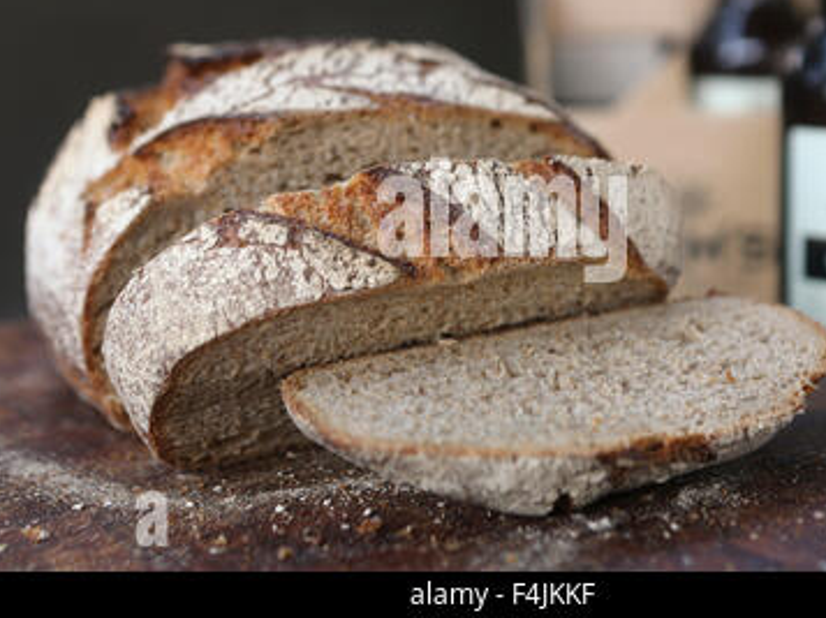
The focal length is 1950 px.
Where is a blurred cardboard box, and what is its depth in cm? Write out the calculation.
Pixel: (706, 179)
Edges: (644, 82), (778, 292)
Span in pixels = √((778 − 644)² + (292 − 82)²) = 249 px
Real span ≈ 10.1 cm
Distance = focal length × real span / span in pixels = 1950 × 10.1 / 249 = 79.1 cm
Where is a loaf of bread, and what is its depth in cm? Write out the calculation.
Pixel: (364, 292)
Edges: (109, 366), (674, 195)
Span in pixels = √((674 − 109)² + (366 − 195)²) = 590 px
Real span ≈ 17.2 cm
Distance = focal length × real span / span in pixels = 1950 × 17.2 / 590 = 56.8 cm
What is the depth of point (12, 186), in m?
0.910
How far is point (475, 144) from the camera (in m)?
0.626
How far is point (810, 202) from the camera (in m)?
0.699
